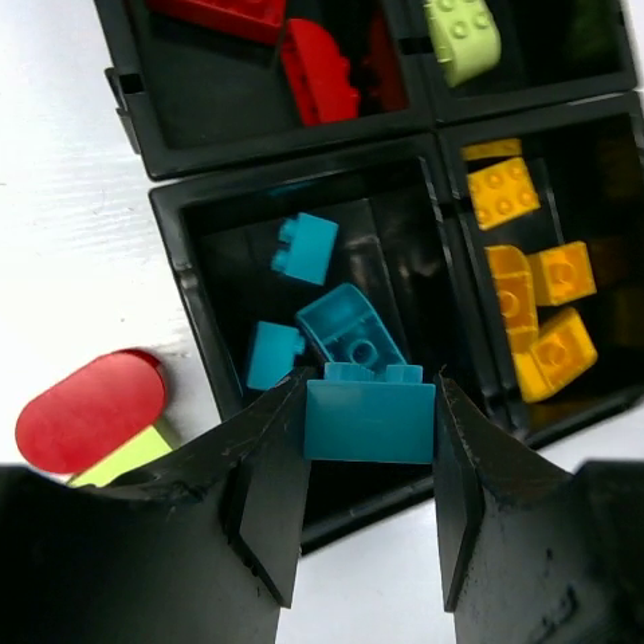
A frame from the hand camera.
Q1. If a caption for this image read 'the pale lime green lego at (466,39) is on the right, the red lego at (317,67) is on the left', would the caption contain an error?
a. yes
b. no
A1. b

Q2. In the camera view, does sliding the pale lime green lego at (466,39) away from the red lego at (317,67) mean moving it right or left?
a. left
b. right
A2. b

